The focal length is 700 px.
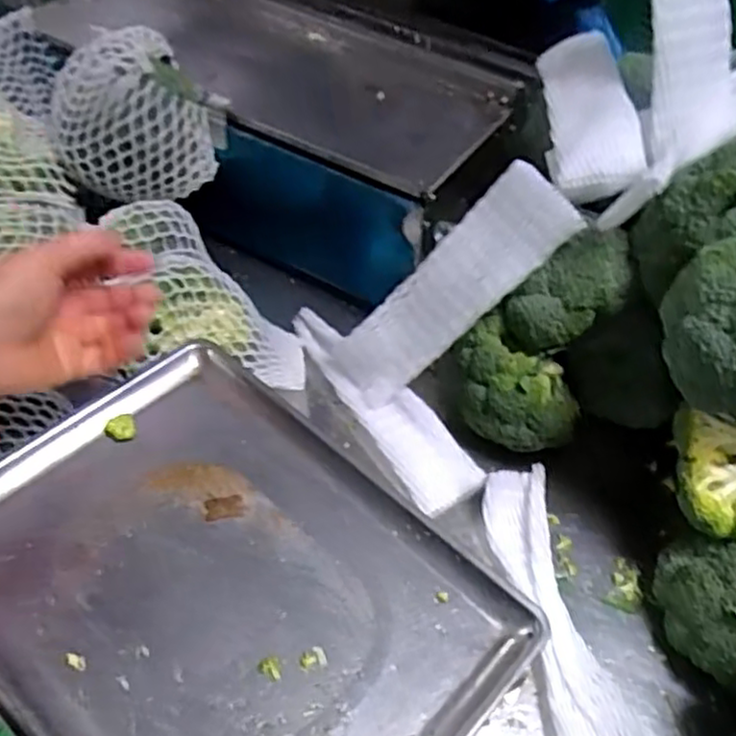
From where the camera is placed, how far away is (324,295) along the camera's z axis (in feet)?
2.533

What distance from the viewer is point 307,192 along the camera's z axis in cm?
76.8

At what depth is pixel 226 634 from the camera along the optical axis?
40.9 centimetres

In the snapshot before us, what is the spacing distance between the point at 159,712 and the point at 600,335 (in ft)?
1.520

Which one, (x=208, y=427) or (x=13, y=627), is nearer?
(x=13, y=627)

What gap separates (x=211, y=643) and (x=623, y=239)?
429 mm

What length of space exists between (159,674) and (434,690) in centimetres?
15.8

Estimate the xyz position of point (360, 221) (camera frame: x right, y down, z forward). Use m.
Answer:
(-0.007, -0.157, 0.778)

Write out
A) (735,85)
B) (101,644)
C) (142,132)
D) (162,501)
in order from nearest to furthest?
(101,644) < (162,501) < (735,85) < (142,132)

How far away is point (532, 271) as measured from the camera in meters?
0.562

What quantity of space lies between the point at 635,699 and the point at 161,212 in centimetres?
56.1

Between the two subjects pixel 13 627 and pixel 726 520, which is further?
pixel 726 520

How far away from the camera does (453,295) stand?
1.923 ft

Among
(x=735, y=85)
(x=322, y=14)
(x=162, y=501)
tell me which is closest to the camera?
(x=162, y=501)

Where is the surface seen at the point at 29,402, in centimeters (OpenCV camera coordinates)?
(-25.9, 2.8, 55.0)

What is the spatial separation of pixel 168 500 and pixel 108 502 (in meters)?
0.038

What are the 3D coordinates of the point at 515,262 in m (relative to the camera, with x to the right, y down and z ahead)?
(0.118, -0.083, 0.560)

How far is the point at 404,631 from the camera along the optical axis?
16.42 inches

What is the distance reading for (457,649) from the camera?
1.341 ft

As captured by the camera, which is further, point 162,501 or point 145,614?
point 162,501

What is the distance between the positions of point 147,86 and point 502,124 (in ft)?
1.053

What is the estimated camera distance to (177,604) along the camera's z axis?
0.421 metres

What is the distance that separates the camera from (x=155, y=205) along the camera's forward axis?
65.4cm
